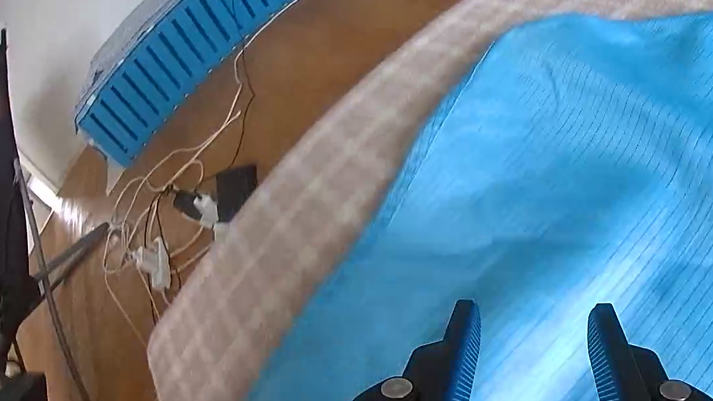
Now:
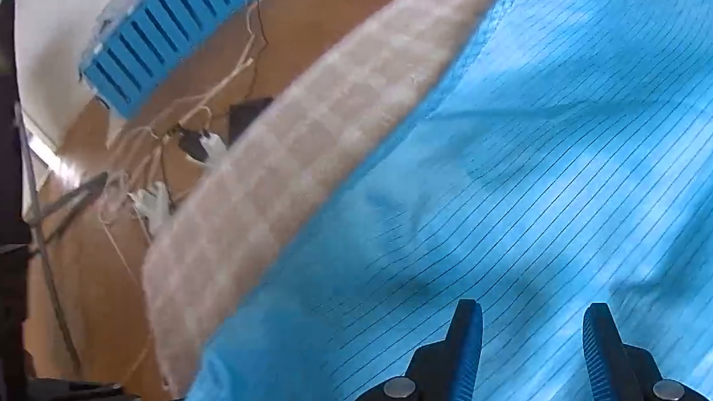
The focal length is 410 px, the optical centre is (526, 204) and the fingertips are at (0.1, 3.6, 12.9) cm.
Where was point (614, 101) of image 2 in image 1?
[533, 238]
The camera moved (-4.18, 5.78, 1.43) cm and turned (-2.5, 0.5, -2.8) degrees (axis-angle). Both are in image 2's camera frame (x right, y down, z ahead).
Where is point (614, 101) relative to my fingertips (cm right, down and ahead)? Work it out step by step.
Match in image 1: (533, 238)
Lens distortion: small
Without the rotation = (533, 238) rotated by (2.5, -0.5, 2.8) degrees = (528, 220)
Disparity in y = 220 - 101 = 119 px
Pixels from centre = 220 - 204 = 16 px
Depth = (focal length × move down - pixels from centre × move ahead) / disparity = (410 × 5.78 - 16 × 1.43) / 119 = (2369.8 - 22.88) / 119 = 2346.92 / 119 = 19.7 cm
Right of the camera ≈ 4.4 cm
Down from the camera ≈ -5.1 cm
Offset = (right, down, depth) - fingertips = (4.4, -5.1, 19.7) - (0.1, 3.6, 12.9) = (4.3, -8.7, 6.8) cm
Between the fingers? no
